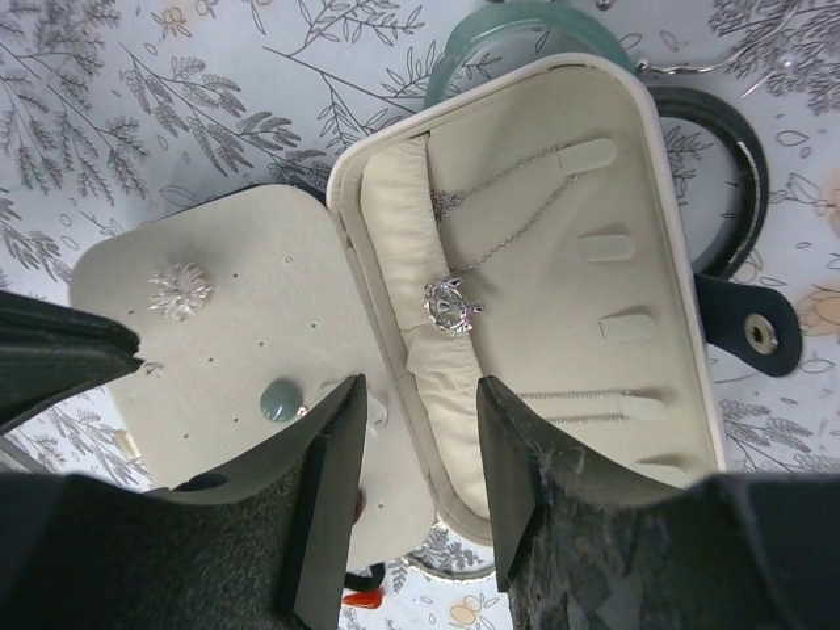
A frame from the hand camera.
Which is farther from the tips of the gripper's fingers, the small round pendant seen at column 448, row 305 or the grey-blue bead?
The grey-blue bead
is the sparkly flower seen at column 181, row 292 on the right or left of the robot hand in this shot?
Left
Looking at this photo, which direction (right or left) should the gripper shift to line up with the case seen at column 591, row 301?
Right
